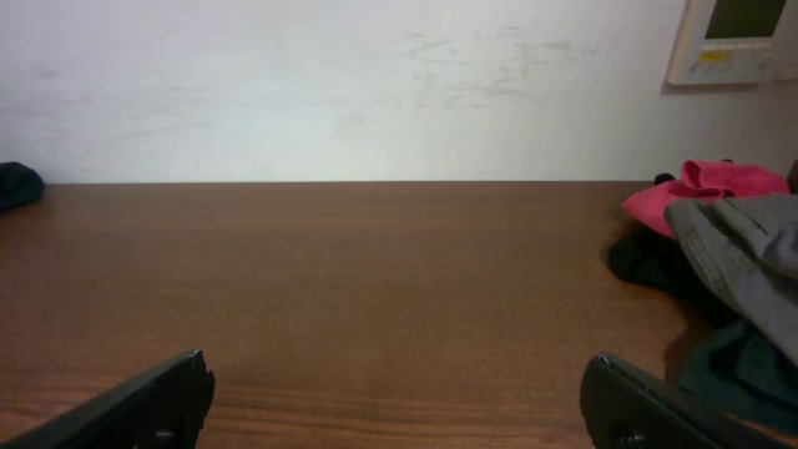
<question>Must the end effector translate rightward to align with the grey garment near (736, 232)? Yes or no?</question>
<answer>yes</answer>
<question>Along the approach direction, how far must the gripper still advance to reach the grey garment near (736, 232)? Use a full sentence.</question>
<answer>Along where the gripper points, the separation between its tips and the grey garment near (736, 232) is 24.3cm.</answer>
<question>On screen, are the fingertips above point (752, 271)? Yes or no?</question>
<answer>No.</answer>
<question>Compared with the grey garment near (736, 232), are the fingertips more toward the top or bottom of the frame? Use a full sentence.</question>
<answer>The fingertips are closer to the bottom edge than the grey garment near (736, 232).</answer>
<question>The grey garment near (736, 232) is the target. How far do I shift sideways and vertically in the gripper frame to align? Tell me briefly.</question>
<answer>It's 29.4cm right and 8.1cm down in the gripper's frame.</answer>
